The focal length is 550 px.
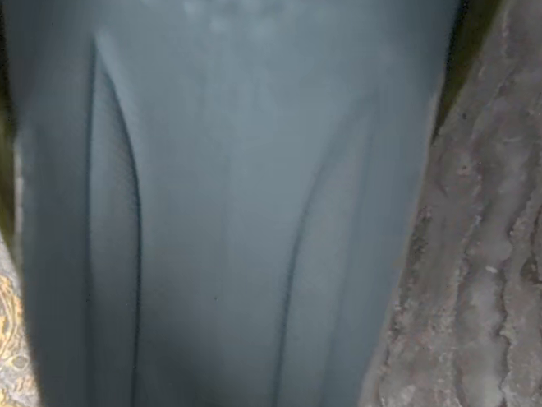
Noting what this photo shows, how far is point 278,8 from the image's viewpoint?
6.4 centimetres

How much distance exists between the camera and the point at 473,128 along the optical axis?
186 millimetres

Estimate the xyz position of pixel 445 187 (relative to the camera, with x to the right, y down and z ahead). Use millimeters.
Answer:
(54, -3, 188)

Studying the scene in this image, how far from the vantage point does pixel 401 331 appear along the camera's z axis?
19.5 cm

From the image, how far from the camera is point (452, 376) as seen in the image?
20.7 centimetres

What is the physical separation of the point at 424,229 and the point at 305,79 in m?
0.134

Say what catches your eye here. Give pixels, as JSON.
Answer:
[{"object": "blue insole", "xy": [201, 206]}]

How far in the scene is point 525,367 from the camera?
219 mm

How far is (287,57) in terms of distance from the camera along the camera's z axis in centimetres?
6.4

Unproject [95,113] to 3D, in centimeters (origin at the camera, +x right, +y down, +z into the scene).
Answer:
(-2.0, -0.9, 6.2)

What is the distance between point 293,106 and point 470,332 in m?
0.166

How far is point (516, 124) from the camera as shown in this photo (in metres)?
0.192

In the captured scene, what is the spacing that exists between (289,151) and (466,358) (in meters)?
0.170

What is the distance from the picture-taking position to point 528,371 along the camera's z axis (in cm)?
22.0
